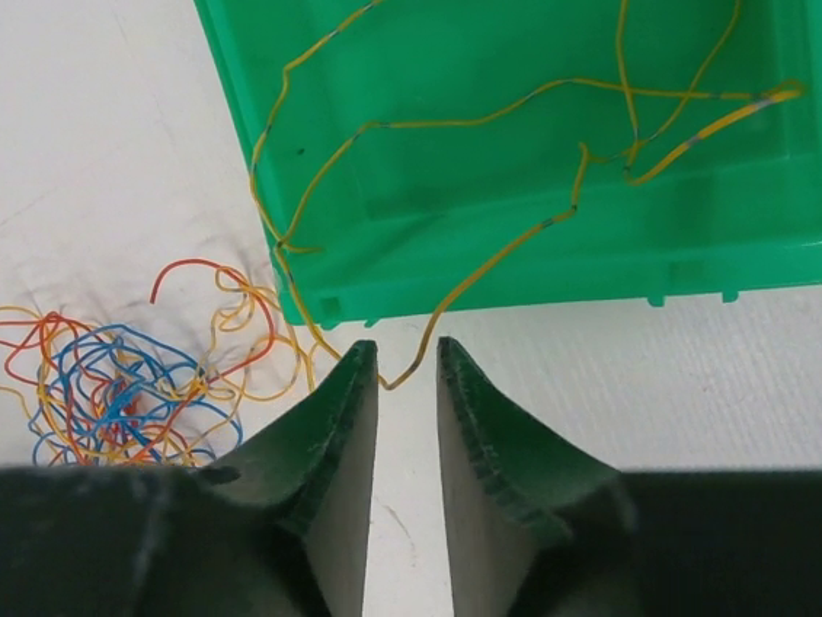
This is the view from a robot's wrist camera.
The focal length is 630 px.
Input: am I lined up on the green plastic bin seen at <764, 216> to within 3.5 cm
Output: no
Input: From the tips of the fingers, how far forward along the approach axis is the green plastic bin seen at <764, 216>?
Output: approximately 1.6 cm
